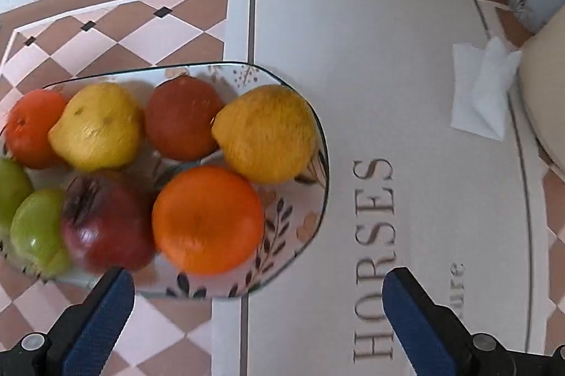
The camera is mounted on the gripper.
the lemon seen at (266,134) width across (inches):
2.1
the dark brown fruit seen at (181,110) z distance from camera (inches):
7.7
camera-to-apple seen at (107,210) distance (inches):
6.9
